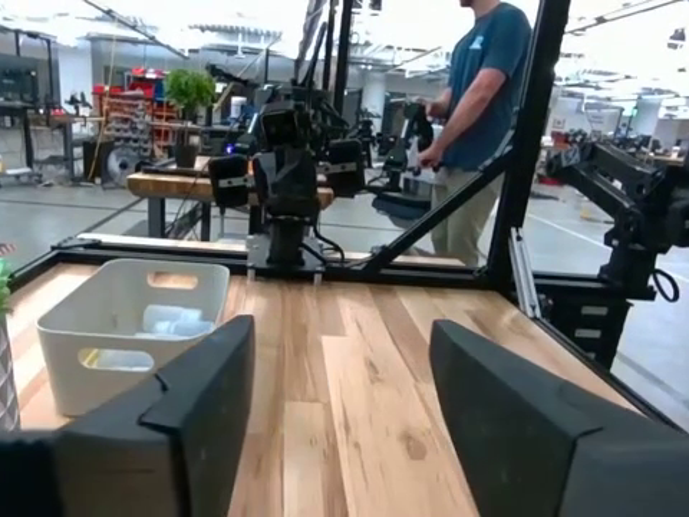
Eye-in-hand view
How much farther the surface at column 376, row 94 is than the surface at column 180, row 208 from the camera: 210 centimeters.
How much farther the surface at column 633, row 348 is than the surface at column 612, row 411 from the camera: 243 centimeters.
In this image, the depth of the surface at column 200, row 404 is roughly 7 centimeters.
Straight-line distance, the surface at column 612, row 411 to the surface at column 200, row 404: 6 centimeters.
